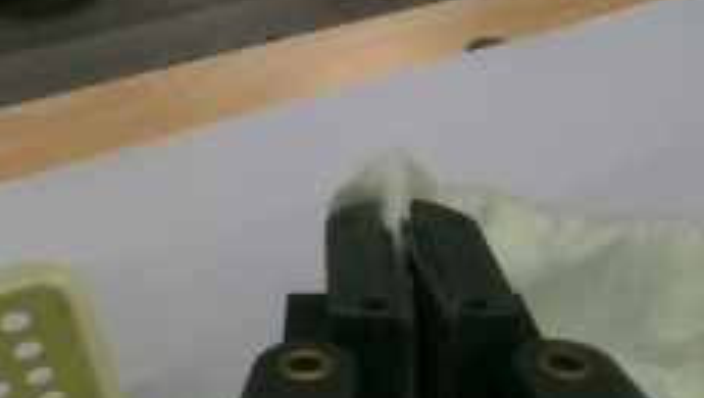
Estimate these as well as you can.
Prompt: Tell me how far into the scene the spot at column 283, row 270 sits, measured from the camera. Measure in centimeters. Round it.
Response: Roughly 32 centimeters from the viewpoint.

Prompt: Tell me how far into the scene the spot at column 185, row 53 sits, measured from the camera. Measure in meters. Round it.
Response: Roughly 1.47 meters.

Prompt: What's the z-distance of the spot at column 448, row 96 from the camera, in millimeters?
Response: Roughly 435 millimeters.

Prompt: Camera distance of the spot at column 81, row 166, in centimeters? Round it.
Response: It's roughly 36 centimeters from the lens.

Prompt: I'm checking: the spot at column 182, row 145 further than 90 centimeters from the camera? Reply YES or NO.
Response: NO.

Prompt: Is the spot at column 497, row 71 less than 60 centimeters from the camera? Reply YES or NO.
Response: YES.

